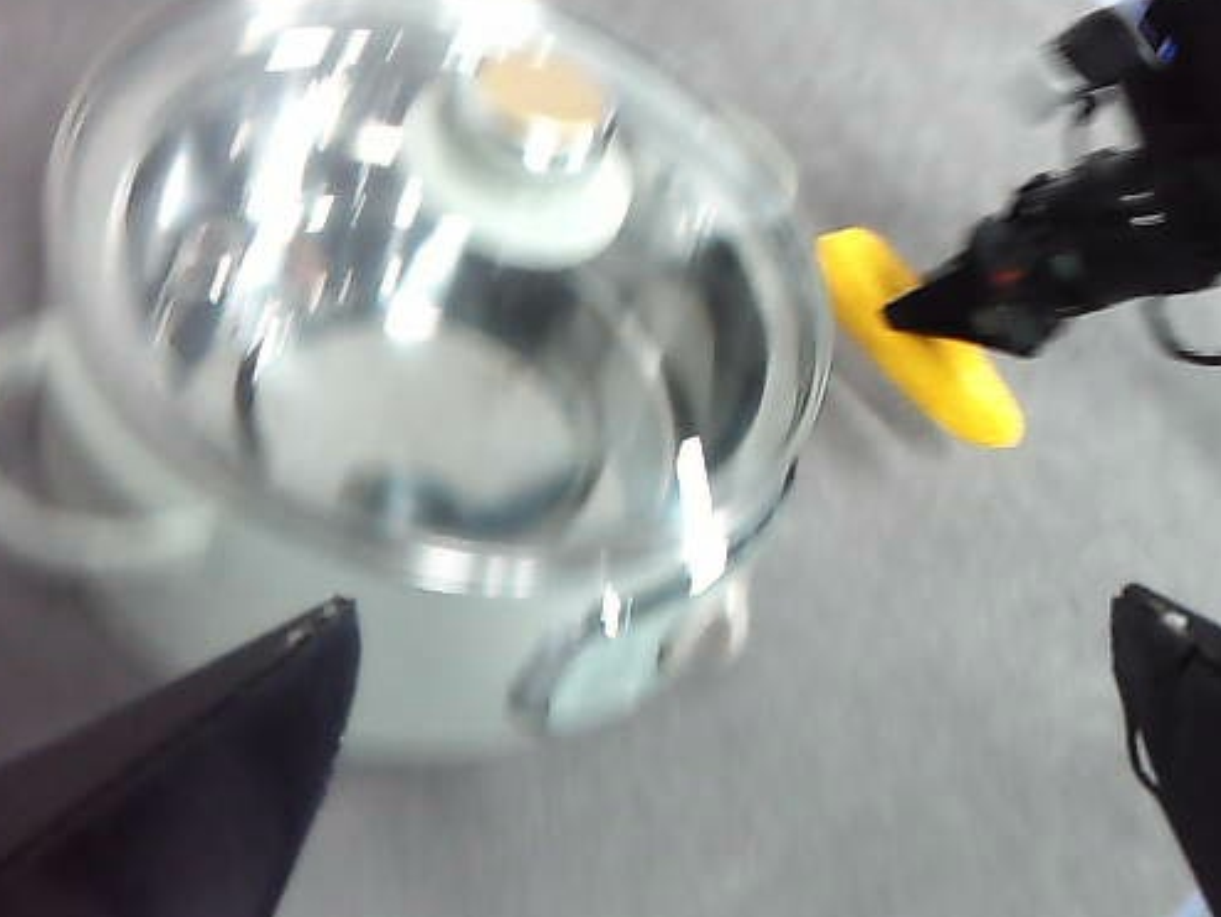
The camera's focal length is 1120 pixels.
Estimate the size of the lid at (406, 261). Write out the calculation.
Physical size ≈ 23.6 cm
Edge pixels: (67, 120), (804, 427)
Size in the image = sqrt((804 - 67)^2 + (427 - 120)^2) = 798 px
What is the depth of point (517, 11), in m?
0.425
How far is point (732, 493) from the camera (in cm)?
34.8
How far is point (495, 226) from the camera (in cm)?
32.4
